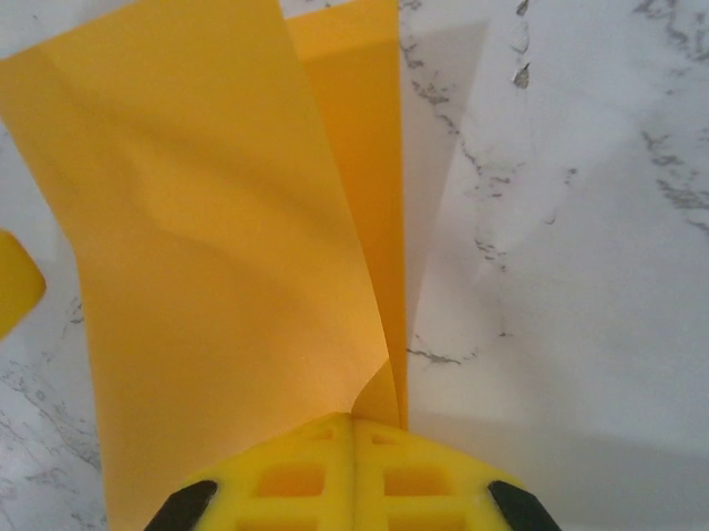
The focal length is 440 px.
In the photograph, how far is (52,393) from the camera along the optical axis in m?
0.123

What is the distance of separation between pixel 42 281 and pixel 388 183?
0.101 meters

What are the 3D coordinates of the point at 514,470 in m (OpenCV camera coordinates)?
(0.025, 0.032, 0.068)

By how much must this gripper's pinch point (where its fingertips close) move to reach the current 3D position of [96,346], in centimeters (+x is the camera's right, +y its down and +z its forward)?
(-6.5, -1.7, 1.5)

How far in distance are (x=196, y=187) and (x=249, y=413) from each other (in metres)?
0.046

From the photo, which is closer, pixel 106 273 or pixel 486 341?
pixel 486 341

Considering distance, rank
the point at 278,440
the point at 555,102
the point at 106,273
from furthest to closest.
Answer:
the point at 106,273, the point at 278,440, the point at 555,102

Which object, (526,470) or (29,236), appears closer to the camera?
(526,470)

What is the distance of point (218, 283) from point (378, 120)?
0.044m

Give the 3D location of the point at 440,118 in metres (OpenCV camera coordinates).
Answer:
(0.012, -0.022, 0.063)

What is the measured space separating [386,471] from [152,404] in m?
0.063

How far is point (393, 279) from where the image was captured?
0.068 m

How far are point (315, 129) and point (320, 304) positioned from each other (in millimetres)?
29

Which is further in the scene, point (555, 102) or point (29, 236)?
point (29, 236)

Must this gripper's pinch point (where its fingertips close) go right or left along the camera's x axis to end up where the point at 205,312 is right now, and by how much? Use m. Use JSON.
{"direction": "left", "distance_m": 0.031}

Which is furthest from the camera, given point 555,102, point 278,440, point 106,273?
point 106,273

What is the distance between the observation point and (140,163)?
86mm

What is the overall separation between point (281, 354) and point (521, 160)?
53 mm

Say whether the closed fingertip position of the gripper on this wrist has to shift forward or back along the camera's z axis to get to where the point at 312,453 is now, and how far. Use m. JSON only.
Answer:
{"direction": "back", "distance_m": 0.021}

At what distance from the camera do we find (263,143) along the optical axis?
0.235 ft

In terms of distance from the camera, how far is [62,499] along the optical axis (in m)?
0.133

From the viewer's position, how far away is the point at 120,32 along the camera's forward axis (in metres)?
0.080

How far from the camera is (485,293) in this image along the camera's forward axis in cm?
6.5

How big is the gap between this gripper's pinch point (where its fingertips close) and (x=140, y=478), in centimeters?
6.0

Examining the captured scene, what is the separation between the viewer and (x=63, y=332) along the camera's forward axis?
0.375 feet

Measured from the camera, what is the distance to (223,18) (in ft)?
0.230

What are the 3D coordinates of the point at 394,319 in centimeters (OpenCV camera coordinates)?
(0.6, 0.8, 7.0)
